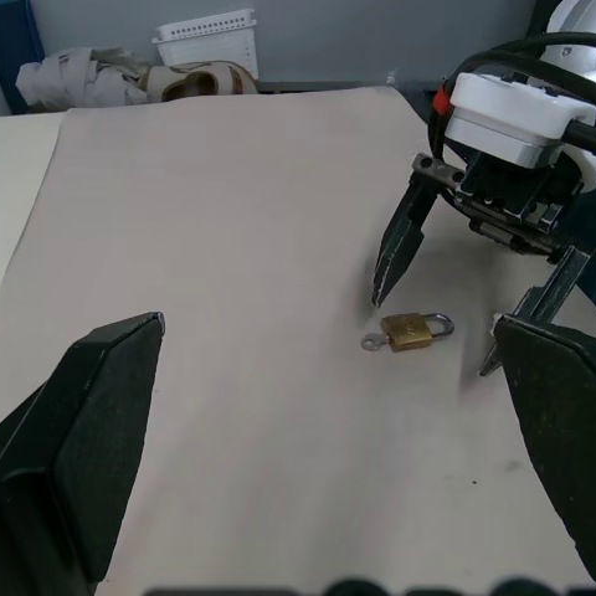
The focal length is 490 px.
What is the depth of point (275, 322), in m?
0.300
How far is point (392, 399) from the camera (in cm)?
25.5
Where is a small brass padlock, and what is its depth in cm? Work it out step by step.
Location: (407, 332)
Opposite edges: (364, 338), (454, 325)
Size in pixels = √((454 − 364)² + (338 − 325)²) = 91 px
Actual size ≈ 5.4 cm
Depth = focal length × actual size / size in pixels = 490 × 5.4 / 91 = 29.1 cm
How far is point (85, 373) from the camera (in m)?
0.070
